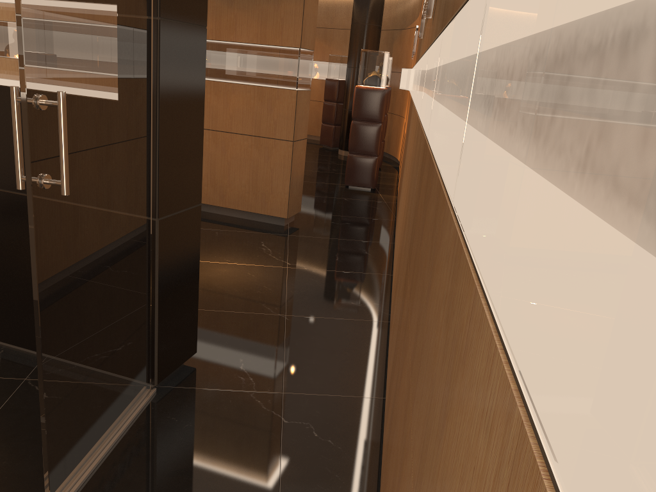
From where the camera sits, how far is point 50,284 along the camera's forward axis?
1.90m

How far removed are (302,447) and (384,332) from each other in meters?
1.39

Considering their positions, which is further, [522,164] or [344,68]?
[344,68]

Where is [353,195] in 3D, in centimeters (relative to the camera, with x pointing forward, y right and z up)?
(816, 36, 73)

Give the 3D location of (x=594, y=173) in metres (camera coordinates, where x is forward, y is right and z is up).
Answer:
(0.34, 0.16, 0.04)

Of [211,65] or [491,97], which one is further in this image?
[211,65]

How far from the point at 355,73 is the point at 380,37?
1.44 metres

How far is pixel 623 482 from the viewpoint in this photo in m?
0.26

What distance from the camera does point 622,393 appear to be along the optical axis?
0.27 metres

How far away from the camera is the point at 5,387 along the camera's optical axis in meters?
2.85

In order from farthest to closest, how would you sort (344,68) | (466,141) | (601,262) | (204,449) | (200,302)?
(344,68) > (200,302) > (204,449) > (466,141) > (601,262)

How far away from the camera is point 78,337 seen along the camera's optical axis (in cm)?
212

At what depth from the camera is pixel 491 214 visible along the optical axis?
2.18ft

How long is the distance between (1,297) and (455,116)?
2.81m

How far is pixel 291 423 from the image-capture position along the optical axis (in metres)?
2.79

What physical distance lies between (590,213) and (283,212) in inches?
230

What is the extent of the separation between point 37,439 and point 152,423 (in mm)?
485

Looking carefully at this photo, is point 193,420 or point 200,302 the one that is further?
point 200,302

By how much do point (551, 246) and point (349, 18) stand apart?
13.5m

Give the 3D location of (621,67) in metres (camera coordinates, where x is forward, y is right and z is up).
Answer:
(0.32, 0.17, 0.10)

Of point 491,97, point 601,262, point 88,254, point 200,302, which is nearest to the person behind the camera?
point 601,262

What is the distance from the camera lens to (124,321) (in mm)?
2498

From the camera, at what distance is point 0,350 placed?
3.19 metres
